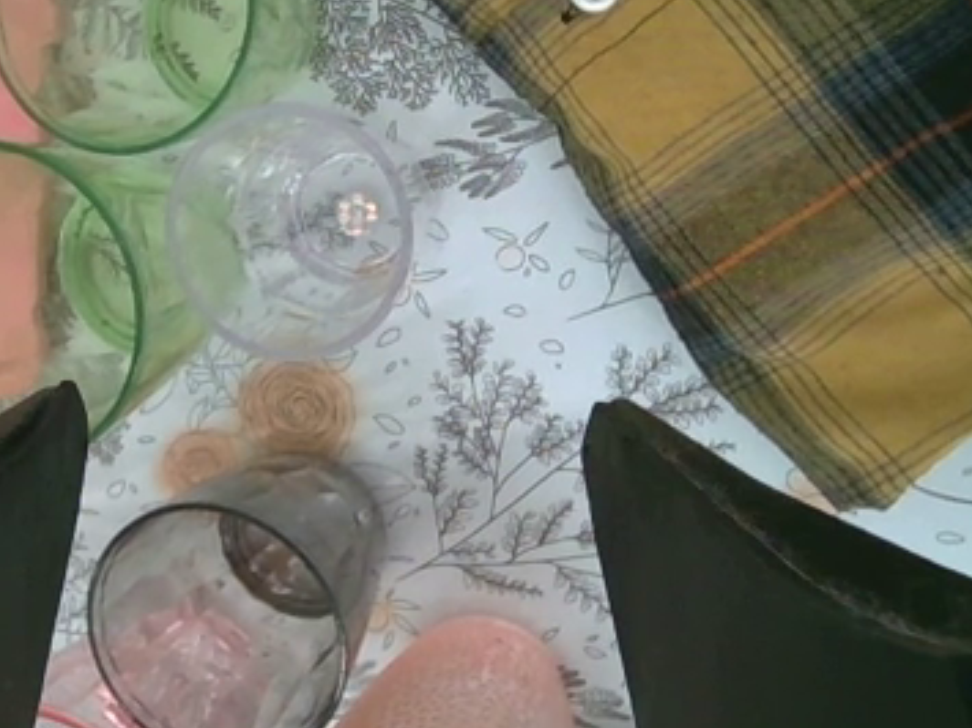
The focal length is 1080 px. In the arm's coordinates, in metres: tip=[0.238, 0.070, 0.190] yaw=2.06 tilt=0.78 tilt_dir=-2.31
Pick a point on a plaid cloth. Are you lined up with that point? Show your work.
Plaid cloth: at (891, 135)
Going straight down, the gripper lands at: (531, 262)
Gap right in the image: about 0.089 m
Gap up in the image: about 0.039 m
Image right, in the arm's axes = (cos(yaw), sin(yaw)) = (cos(2.06), sin(2.06)) = (-0.470, 0.883)
Image up, in the arm's axes = (-sin(yaw), cos(yaw)) = (-0.883, -0.470)
Move = gap right * image right + gap up * image up = 0.089 * (-0.470, 0.883) + 0.039 * (-0.883, -0.470) = (-0.076, 0.060) m
New position = tip + move = (0.238, 0.070) + (-0.076, 0.060) = (0.162, 0.130) m
Length of the move = sqrt((-0.076)^2 + 0.060^2) = 0.097 m
Lined up (within 0.02 m)? 0.097 >= 0.02, so no
